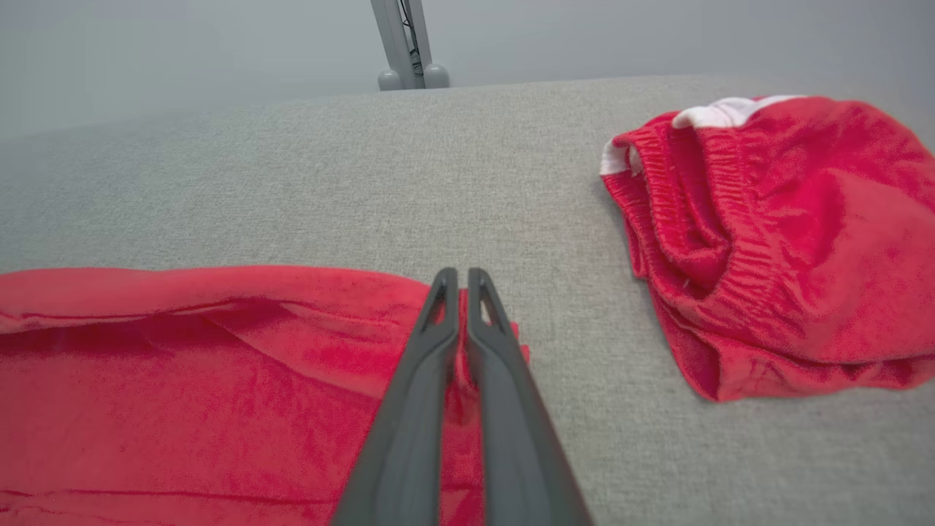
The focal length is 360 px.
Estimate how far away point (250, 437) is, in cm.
13.9
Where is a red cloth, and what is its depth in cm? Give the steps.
Pixel: (771, 188)
Endpoints: (763, 98), (783, 396)
Size in pixels = √((783 - 763)² + (396 - 98)²) = 299 px
True size ≈ 11.7 cm
Depth = focal length × true size / size in pixels = 360 × 11.7 / 299 = 14.1 cm
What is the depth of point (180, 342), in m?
0.162
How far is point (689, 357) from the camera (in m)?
0.141
